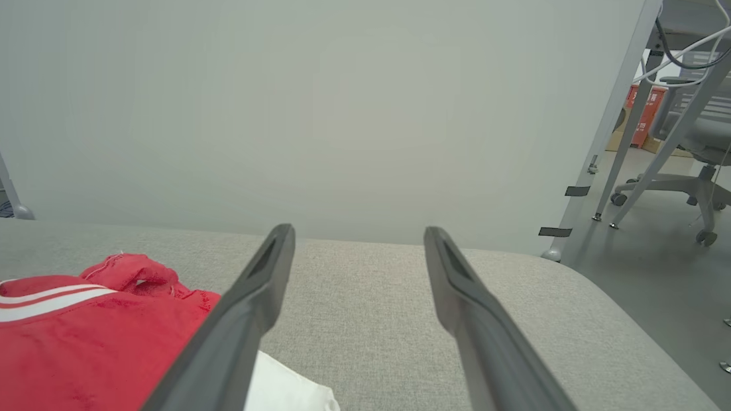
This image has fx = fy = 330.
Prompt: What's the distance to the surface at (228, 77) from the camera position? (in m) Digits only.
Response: 0.543

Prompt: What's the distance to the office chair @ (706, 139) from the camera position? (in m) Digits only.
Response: 1.238

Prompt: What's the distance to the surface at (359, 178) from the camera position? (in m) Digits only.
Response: 0.630

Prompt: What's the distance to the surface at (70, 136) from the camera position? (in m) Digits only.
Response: 0.590

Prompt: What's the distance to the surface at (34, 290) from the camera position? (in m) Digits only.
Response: 0.211

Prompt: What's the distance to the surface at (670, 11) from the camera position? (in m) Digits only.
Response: 0.577

